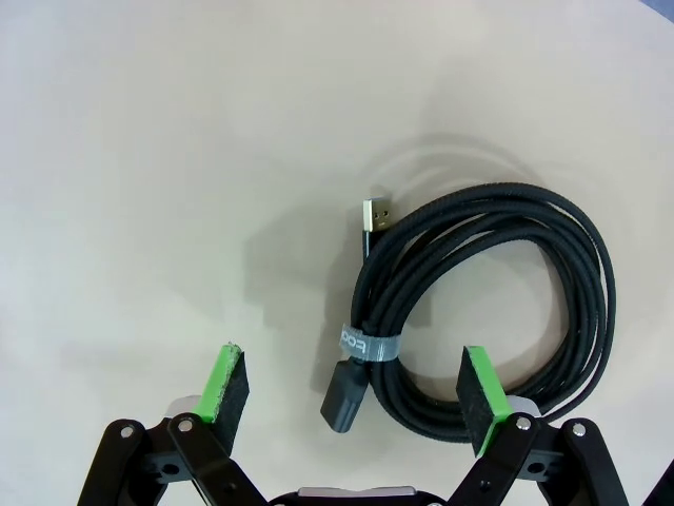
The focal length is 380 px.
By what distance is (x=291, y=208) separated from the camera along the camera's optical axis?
0.163m

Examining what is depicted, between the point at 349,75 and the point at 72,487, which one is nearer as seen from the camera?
the point at 349,75

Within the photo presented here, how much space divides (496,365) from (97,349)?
218mm

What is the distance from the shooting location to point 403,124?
15.2cm

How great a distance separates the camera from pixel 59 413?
205mm

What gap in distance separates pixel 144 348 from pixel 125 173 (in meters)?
0.092

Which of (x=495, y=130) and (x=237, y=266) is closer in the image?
(x=495, y=130)

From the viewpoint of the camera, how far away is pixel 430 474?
0.647 feet

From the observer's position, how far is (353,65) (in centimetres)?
14.7

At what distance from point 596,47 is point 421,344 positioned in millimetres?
171

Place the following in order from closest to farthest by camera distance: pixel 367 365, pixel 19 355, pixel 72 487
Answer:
pixel 367 365
pixel 19 355
pixel 72 487

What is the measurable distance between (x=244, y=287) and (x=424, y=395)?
0.332 feet

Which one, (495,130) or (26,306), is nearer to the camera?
(495,130)

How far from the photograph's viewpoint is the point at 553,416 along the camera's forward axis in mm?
174

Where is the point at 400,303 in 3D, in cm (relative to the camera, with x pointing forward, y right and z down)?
(15.2, 2.5, 1.7)

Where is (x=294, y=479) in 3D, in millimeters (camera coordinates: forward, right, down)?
(202, -26, 129)

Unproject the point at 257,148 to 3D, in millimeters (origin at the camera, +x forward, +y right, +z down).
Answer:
(157, -35, -48)

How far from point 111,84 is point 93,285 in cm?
10.4

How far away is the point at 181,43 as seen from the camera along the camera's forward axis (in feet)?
0.479

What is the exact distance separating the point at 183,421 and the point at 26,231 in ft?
0.564

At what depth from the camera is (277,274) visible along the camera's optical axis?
0.171 meters

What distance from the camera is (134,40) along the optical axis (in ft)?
0.477

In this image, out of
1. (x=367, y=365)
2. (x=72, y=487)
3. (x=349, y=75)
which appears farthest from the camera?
(x=72, y=487)
